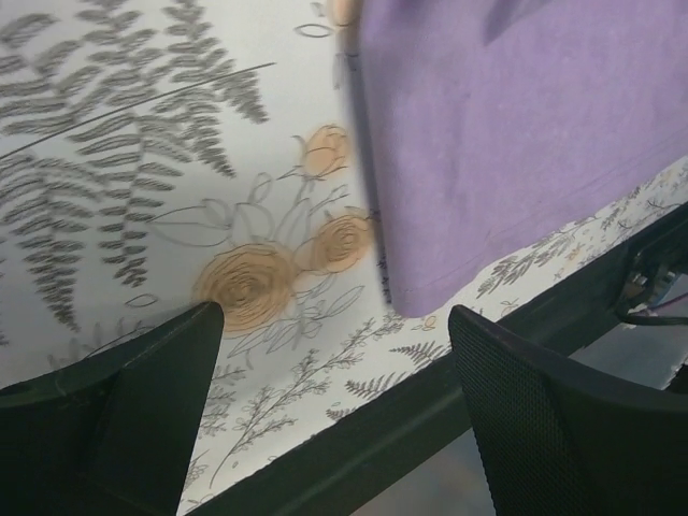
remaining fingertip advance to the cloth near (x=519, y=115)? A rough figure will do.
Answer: around 84 millimetres
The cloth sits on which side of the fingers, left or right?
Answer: right
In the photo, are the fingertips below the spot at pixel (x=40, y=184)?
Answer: yes
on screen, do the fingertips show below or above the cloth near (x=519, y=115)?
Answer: below
